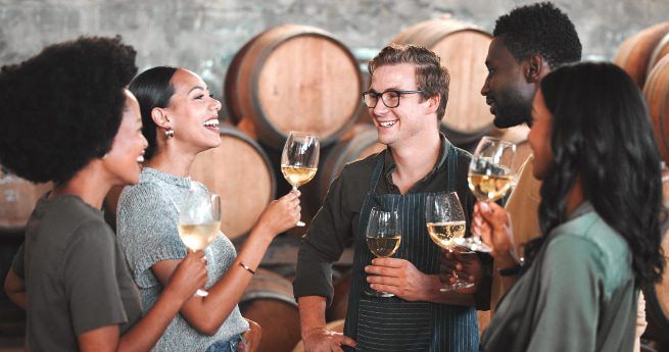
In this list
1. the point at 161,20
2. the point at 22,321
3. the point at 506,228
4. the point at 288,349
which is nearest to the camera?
the point at 506,228

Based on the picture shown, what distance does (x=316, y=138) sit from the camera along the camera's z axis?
2.62 m

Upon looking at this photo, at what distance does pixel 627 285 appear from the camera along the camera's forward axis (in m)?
1.68

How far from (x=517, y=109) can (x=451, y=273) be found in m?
0.55

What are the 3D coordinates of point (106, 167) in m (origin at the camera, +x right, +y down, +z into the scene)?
(-0.55, -0.02, 1.99)

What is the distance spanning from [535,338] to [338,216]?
4.12 feet

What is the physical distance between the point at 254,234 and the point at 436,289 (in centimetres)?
59

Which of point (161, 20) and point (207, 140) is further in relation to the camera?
point (161, 20)

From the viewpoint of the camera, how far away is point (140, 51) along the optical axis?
6.27m

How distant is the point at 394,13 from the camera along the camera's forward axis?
6762mm

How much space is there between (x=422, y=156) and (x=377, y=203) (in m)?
0.22

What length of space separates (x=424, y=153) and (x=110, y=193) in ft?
6.97

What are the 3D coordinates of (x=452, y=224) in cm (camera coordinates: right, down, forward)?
(34, 14, 233)

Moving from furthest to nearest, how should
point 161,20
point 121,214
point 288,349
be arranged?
point 161,20 → point 288,349 → point 121,214

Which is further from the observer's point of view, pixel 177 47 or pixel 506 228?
pixel 177 47

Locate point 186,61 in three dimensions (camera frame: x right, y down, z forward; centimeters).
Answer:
(-115, -89, 639)

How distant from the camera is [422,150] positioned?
107 inches

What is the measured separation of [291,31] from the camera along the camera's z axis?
4793 mm

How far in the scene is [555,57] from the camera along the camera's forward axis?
8.33 ft

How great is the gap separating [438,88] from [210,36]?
393cm

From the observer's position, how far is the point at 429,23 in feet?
16.6

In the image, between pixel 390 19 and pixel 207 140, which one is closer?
pixel 207 140

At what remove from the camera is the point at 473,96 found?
16.0 feet
